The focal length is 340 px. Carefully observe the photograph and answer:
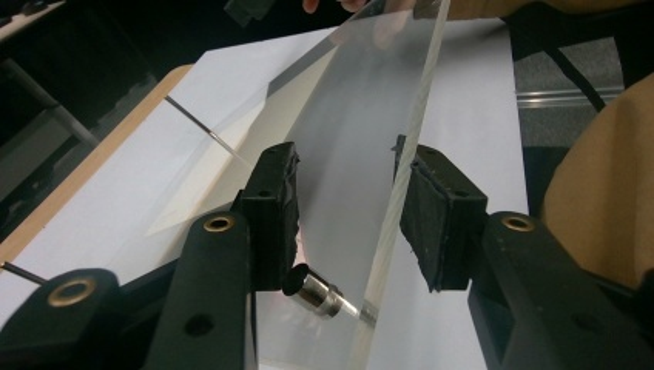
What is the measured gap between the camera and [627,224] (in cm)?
21.8

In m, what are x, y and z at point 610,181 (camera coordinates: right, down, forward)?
(0.202, -0.003, 0.237)

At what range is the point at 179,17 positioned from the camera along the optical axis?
1.175m

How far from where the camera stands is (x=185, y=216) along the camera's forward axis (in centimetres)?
33.4

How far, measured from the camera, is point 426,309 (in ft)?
0.683

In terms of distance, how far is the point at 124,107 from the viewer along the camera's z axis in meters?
2.230

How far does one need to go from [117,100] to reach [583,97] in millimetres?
2576

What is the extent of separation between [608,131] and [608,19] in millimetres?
188

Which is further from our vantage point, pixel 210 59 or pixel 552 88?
pixel 552 88

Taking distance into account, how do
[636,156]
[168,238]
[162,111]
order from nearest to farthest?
[636,156] → [168,238] → [162,111]

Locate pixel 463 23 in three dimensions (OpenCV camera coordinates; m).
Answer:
(0.176, -0.209, 0.429)

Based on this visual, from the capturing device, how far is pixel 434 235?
0.087m

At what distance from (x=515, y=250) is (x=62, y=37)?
261.4cm

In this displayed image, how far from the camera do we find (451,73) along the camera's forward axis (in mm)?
368

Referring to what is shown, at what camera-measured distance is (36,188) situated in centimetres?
179.8

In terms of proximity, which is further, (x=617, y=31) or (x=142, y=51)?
(x=142, y=51)

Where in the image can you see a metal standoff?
(321, 293)

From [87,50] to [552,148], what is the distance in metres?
2.566
